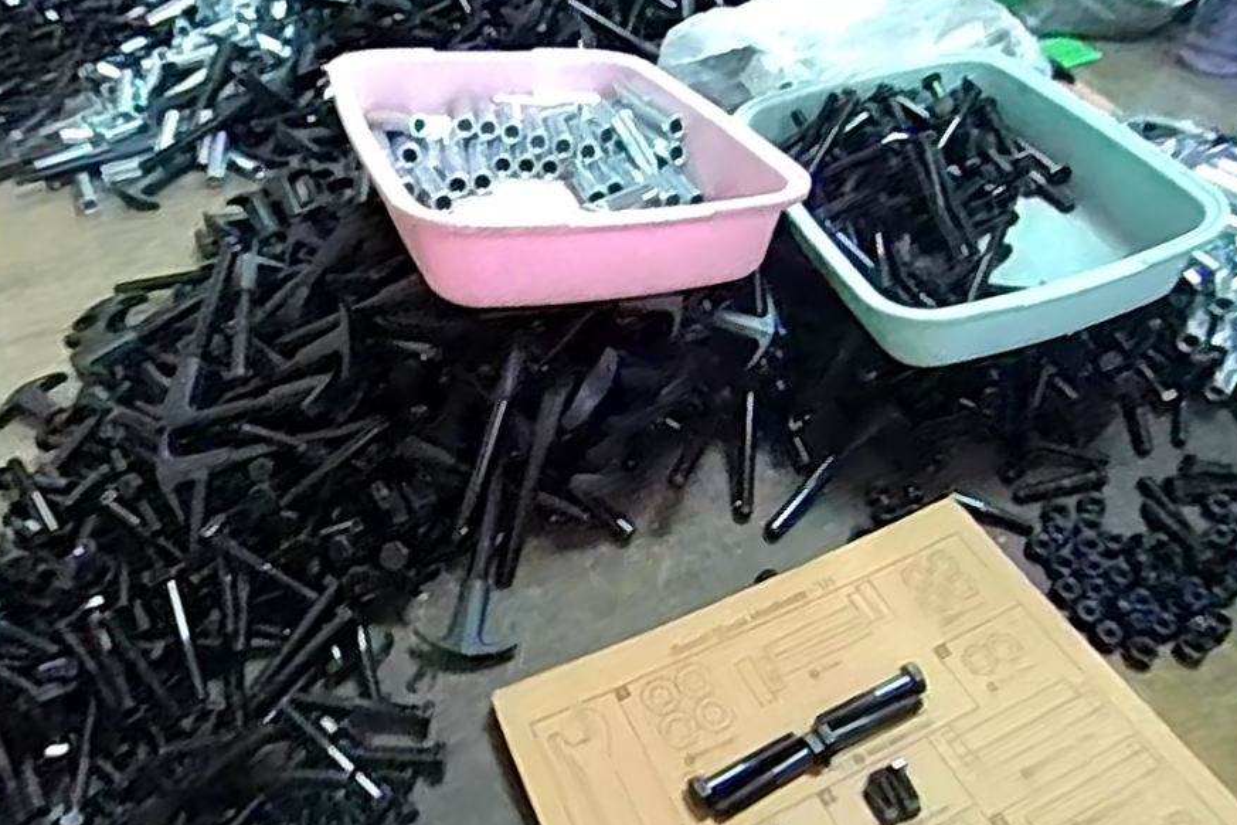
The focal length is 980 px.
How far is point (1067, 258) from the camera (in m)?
0.645
